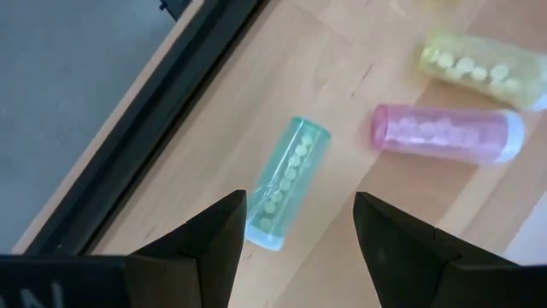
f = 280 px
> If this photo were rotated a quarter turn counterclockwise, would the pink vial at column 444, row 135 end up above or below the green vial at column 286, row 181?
above
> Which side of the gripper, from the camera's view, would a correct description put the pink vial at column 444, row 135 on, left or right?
right
